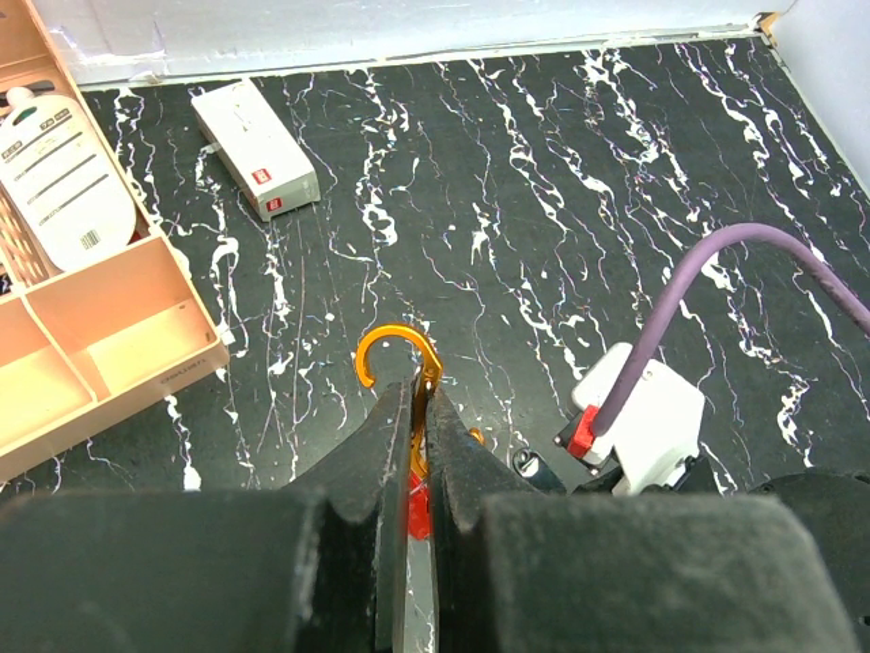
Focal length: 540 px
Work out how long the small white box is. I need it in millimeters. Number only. 120
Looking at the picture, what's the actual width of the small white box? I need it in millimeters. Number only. 57
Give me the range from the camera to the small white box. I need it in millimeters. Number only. 421
